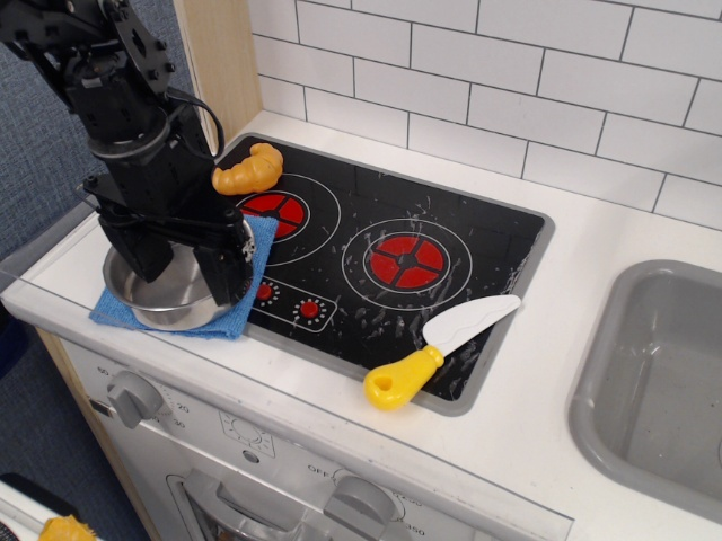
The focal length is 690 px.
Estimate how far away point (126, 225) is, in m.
0.385
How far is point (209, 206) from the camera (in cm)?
35.3
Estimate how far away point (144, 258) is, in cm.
40.5
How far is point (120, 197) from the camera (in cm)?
36.9
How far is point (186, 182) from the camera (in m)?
0.360
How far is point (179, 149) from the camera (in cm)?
34.9
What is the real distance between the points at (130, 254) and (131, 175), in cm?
7.0
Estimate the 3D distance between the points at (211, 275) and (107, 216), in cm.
7.0
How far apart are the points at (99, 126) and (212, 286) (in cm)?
10.5
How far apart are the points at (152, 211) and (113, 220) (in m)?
0.040
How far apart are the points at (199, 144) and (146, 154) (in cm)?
3.9
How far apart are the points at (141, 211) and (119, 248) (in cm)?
4.8
